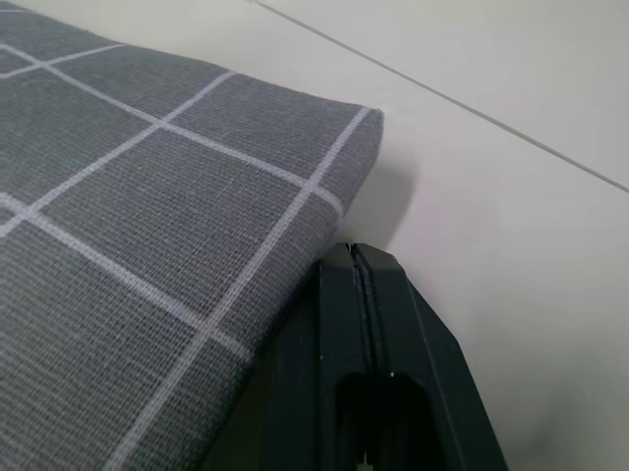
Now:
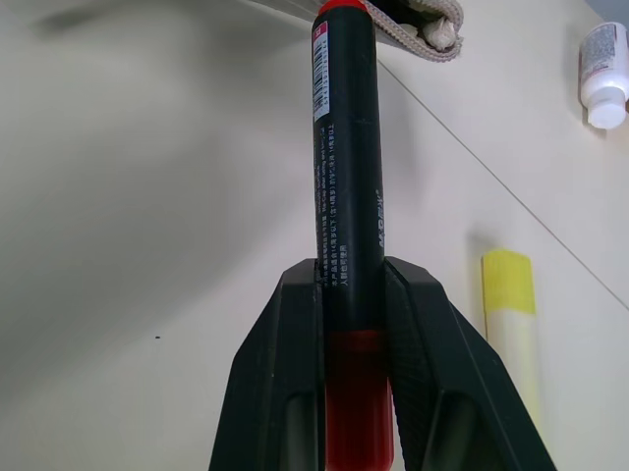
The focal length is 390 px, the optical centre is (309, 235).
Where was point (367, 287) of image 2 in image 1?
moved
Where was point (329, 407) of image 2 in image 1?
moved
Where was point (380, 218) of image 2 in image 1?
moved
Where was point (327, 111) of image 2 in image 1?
moved
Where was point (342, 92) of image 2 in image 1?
moved
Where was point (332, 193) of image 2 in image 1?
moved
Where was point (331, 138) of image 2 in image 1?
moved
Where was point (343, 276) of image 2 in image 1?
moved
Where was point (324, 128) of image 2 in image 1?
moved
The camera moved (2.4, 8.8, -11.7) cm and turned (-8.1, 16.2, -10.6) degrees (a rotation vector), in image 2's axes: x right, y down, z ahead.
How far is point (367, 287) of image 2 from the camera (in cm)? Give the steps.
In image 1: it moved, so can't triangulate
Depth ≈ 8.6 cm
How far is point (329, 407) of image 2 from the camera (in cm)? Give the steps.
In image 1: it moved, so can't triangulate
Depth ≈ 8.3 cm
